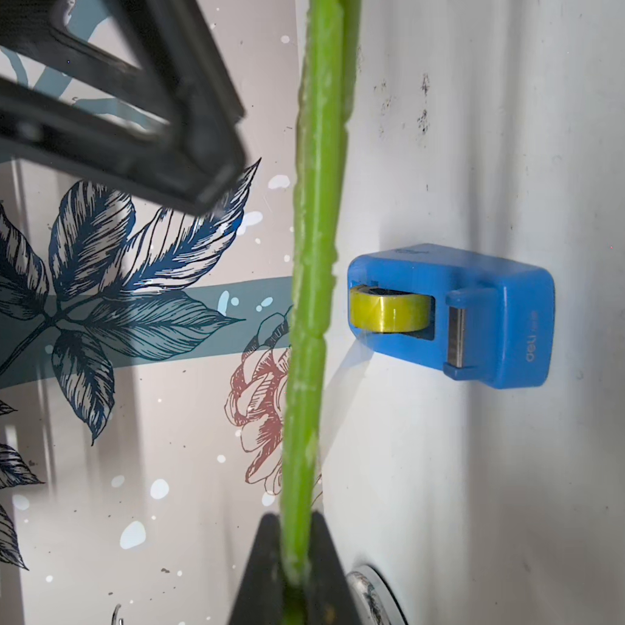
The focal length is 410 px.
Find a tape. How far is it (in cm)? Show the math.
Pixel: (383, 310)
Edge pixels: (349, 305), (430, 319)
Size in the image = sqrt((430 - 349)^2 + (319 - 305)^2) = 82 px
Real size ≈ 4.4 cm
Depth = focal length * real size / size in the image = 410 * 4.4 / 82 = 22.0 cm
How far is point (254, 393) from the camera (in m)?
0.542
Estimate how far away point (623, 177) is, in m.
0.149
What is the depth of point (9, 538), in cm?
48.1
